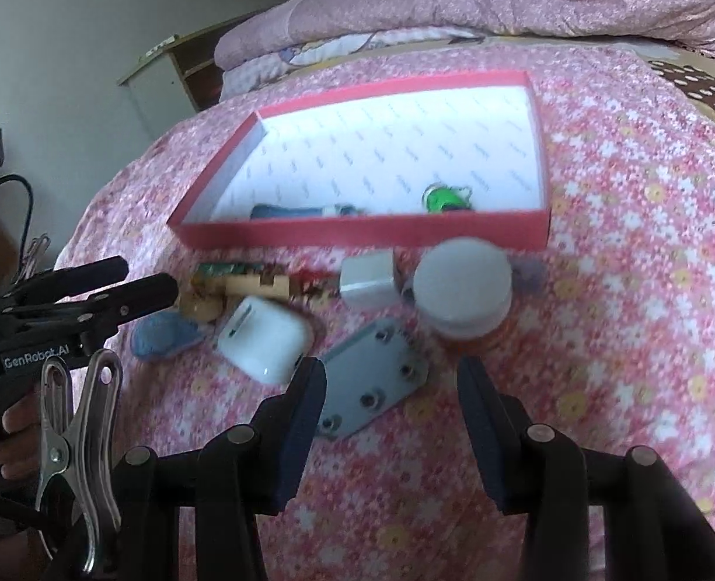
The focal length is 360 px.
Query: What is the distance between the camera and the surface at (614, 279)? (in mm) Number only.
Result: 154
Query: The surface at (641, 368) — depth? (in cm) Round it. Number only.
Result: 13
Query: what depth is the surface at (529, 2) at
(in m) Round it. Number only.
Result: 0.48
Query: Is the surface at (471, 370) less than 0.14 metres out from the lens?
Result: yes
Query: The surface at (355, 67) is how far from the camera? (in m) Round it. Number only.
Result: 0.51
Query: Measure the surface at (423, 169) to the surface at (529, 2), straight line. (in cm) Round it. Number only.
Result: 61
